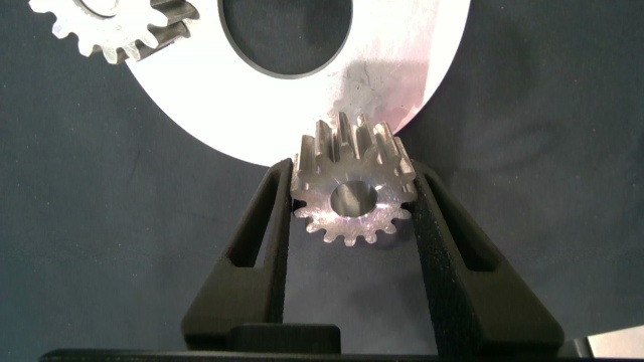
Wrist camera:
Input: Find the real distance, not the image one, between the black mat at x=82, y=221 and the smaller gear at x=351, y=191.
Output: Around 17.0 centimeters, point to point.
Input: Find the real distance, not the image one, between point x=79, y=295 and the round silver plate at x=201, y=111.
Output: Around 17.8 centimeters, point to point.
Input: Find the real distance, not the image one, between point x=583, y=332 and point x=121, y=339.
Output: Around 36.2 centimeters, point to point.
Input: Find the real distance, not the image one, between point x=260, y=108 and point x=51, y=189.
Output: Around 12.8 centimeters, point to point.
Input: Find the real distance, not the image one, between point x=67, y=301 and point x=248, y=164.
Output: Around 18.1 centimeters, point to point.
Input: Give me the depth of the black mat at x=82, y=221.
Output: The depth is 18.8 centimeters.
